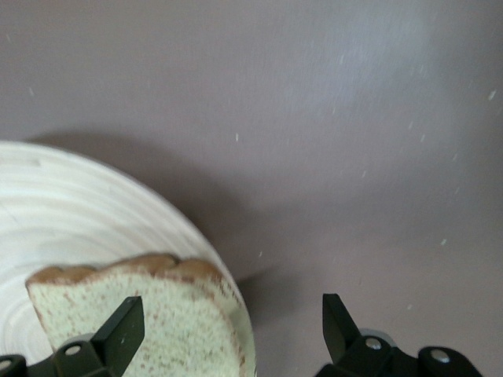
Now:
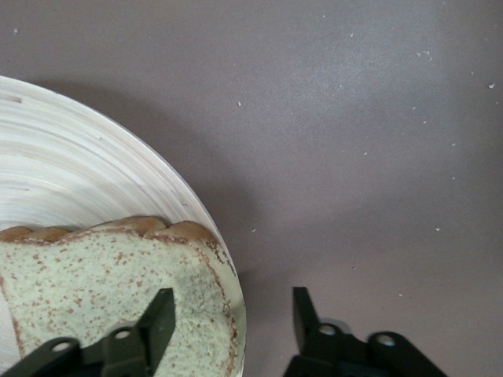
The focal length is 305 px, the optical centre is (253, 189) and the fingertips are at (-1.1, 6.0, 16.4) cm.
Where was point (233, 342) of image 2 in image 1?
[241, 368]
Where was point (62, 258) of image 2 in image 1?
[87, 295]
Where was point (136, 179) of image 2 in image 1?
[145, 222]
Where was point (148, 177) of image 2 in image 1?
[156, 220]
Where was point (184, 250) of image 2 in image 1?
[191, 287]
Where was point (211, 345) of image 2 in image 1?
[223, 370]
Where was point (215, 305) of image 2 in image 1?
[222, 336]
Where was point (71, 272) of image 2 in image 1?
[97, 308]
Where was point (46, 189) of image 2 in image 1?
[70, 233]
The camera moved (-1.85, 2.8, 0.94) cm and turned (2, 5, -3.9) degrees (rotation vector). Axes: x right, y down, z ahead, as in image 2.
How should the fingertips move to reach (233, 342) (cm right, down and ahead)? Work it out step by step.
In image 1: (241, 368)
Lens distortion: small
Without the rotation = (241, 368) rotated by (-2, -5, 3.9) degrees = (201, 382)
Disparity in y = 382 - 342 = 40 px
Pixels from centre = 382 - 189 = 193 px
Depth = (focal length * move down - pixels from centre * move ahead) / disparity = (305 * 2.8 - 193 * 0.94) / 40 = (854 - 181.42) / 40 = 672.58 / 40 = 16.8 cm
Right of the camera = (x - centre x) * depth / focal length = (233 - 253) * 16.8 / 305 = -1.1 cm
Down from the camera = (y - centre y) * depth / focal length = (342 - 189) * 16.8 / 305 = 8.4 cm
From the fingertips = (right, down, depth) - fingertips = (-1.1, 8.4, 16.8) - (-1.1, 6.0, 16.4) = (0.0, 2.4, 0.4) cm
Between the fingers? no
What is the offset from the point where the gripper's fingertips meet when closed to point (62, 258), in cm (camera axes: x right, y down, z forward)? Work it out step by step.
In image 1: (87, 295)
Lens distortion: small
Without the rotation = (87, 295) rotated by (-2, -5, 3.9) degrees = (40, 300)
Disparity in y = 300 - 258 = 42 px
Pixels from centre = 300 - 189 = 111 px
Depth = (focal length * move down - pixels from centre * move ahead) / disparity = (305 * 2.8 - 111 * 0.94) / 42 = (854 - 104.34) / 42 = 749.66 / 42 = 17.8 cm
Right of the camera = (x - centre x) * depth / focal length = (62 - 253) * 17.8 / 305 = -11.1 cm
Down from the camera = (y - centre y) * depth / focal length = (258 - 189) * 17.8 / 305 = 4.0 cm
From the fingertips = (right, down, depth) - fingertips = (-11.1, 4.0, 17.8) - (-1.1, 6.0, 16.4) = (-10.0, -2.0, 1.4) cm
Between the fingers? no
